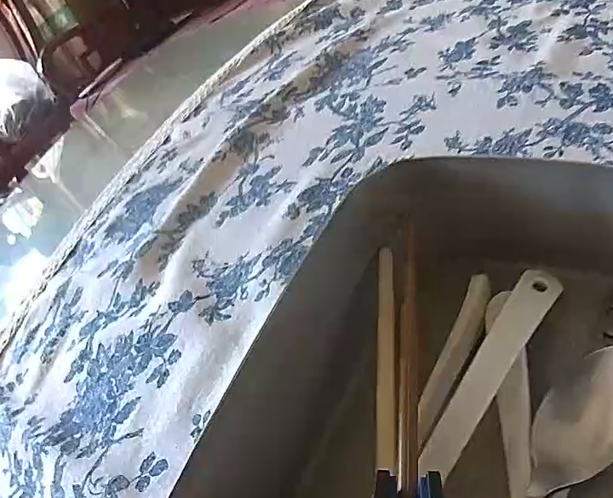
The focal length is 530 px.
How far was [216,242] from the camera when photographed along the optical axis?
31.3cm

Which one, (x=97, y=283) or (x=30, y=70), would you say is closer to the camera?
(x=97, y=283)

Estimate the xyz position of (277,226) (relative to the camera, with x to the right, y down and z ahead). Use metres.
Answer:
(-0.016, -0.013, 0.292)

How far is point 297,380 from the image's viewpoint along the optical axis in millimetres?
168

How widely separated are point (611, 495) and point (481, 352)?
2.39 inches

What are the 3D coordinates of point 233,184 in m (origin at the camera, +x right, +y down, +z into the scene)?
(-0.050, -0.045, 0.355)

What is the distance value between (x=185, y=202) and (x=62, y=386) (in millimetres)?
147

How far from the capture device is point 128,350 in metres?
0.280

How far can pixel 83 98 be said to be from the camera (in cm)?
146.9

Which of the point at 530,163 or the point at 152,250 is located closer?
the point at 530,163

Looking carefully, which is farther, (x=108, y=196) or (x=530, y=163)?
(x=108, y=196)

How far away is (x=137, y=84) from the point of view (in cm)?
76.1

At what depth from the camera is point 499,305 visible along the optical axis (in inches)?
6.87

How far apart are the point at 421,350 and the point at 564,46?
0.262 metres

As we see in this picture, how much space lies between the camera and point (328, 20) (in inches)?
21.25

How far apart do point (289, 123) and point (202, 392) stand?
8.75 inches

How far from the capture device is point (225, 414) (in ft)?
0.477

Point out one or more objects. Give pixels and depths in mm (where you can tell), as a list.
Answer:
- metal spoon (585, 409): 128 mm
- dark chopstick (408, 340)
